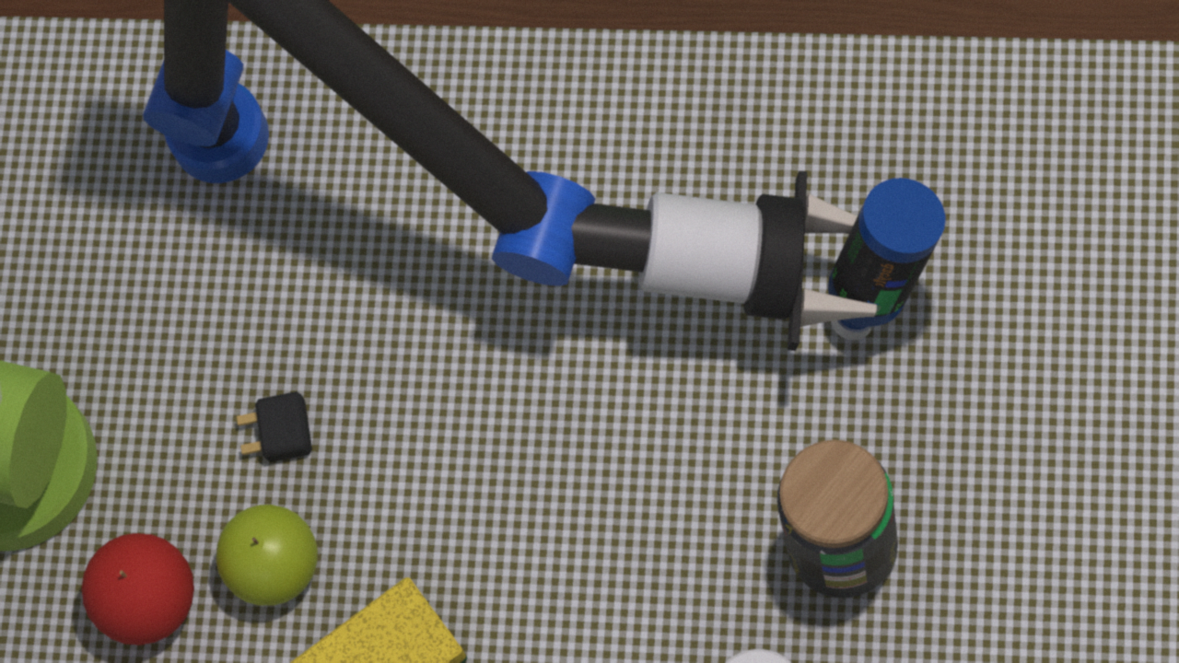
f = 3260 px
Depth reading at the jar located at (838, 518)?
The camera is 6.9 feet from the jar located at (838, 518).

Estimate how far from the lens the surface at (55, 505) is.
It's about 7.5 feet away.

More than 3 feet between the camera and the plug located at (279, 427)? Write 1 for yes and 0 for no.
1

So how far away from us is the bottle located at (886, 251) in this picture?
Its depth is about 7.0 feet.

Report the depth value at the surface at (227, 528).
I'd estimate 7.4 feet.

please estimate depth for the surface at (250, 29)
I'd say 8.0 feet.

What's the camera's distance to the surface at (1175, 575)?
Roughly 7.3 feet from the viewpoint.

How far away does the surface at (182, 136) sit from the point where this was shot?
7.6 feet or so.

